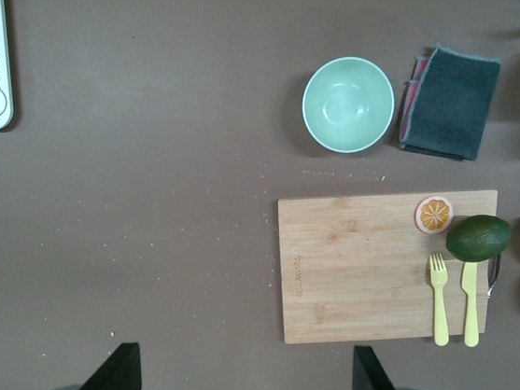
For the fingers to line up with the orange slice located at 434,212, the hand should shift 0.251 m to the right.
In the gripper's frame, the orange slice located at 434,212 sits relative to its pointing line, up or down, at 0.032 m up.
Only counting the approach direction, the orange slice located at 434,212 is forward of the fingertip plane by 0.371 m.
